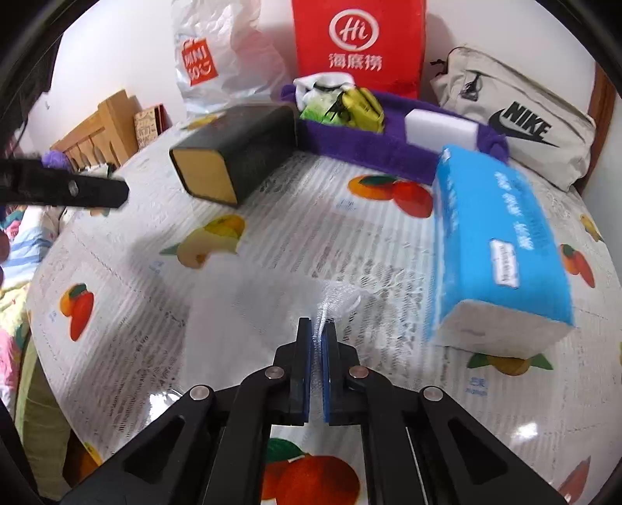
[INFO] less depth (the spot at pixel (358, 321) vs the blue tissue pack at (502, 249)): The blue tissue pack at (502, 249)
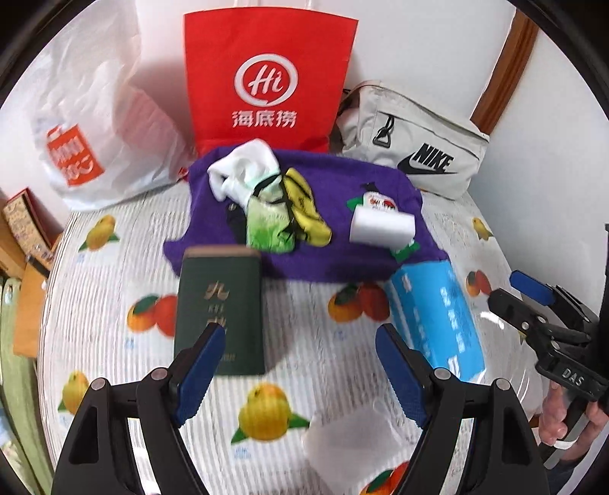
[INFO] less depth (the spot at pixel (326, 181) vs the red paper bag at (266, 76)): The red paper bag at (266, 76)
